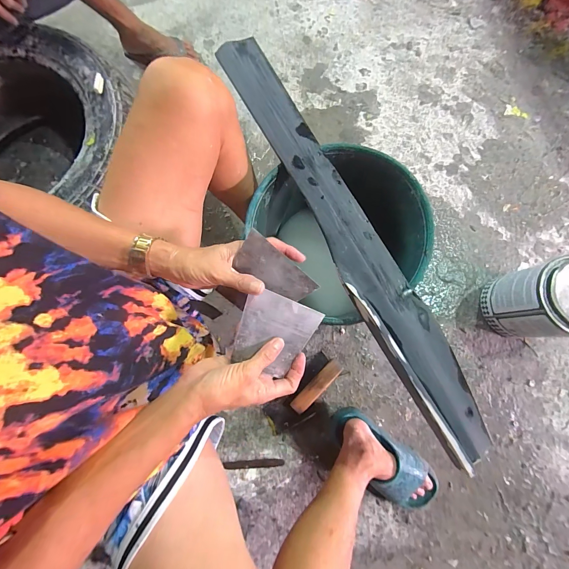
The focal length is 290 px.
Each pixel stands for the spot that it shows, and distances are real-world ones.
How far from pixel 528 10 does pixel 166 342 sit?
1475mm

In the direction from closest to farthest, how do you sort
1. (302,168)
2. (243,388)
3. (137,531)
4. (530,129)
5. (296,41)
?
(243,388)
(137,531)
(302,168)
(530,129)
(296,41)

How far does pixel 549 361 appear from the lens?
0.693 metres

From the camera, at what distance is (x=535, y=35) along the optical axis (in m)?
0.861

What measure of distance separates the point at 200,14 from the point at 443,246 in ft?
3.541

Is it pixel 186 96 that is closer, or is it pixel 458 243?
pixel 186 96

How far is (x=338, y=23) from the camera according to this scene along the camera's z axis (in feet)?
3.023

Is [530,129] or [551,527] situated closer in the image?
[551,527]

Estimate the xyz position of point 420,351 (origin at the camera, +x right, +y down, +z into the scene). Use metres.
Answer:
(0.193, 0.094, 0.404)

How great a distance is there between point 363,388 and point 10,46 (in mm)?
1151

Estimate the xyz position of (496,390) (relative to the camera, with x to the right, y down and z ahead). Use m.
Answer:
(0.527, 0.261, 0.696)

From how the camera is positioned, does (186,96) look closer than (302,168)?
Yes

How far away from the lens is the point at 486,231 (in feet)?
2.514

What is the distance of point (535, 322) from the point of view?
57.8cm

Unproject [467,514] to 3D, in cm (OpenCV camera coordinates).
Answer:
(42.5, 53.1, 66.9)

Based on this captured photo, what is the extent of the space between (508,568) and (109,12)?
1708mm

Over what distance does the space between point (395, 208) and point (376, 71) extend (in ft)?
2.106

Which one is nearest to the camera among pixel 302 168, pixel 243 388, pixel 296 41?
pixel 243 388

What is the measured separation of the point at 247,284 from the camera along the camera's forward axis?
334 mm

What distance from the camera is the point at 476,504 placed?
669 mm

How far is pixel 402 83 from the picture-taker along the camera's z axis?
0.864m

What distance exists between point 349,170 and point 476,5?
0.980 meters

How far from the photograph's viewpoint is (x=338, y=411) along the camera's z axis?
2.328 feet
